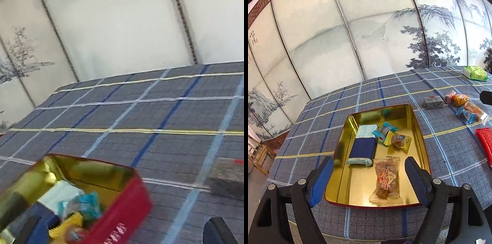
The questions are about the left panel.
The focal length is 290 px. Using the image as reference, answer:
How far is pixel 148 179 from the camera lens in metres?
0.353

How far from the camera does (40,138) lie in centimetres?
60.2

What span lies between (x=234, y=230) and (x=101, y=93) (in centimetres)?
52.7

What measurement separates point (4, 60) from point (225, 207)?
4.657 feet

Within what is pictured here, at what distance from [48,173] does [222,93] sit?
1.068 feet

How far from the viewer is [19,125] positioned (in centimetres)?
74.7

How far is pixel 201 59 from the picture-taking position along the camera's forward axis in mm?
804

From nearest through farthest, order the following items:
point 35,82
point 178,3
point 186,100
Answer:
point 186,100, point 178,3, point 35,82

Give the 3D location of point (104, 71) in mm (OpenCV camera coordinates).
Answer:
(-65, -185, 1028)

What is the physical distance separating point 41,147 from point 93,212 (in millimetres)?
283

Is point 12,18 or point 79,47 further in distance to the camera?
point 12,18

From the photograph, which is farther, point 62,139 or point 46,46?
point 46,46

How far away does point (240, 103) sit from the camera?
43.5 centimetres

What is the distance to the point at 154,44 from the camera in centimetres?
86.3

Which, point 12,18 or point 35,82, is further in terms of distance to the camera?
point 35,82

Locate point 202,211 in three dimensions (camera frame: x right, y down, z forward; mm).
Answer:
(83, 92, 274)

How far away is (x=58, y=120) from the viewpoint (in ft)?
2.164

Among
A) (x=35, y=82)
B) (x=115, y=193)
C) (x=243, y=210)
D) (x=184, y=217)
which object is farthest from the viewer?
(x=35, y=82)

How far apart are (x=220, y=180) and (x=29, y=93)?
1335 millimetres

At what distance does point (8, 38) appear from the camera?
1.283 meters

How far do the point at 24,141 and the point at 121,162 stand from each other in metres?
0.307

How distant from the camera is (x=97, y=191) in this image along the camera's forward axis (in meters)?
0.364

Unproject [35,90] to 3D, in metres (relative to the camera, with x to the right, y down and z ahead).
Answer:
(-0.438, -0.165, 1.394)
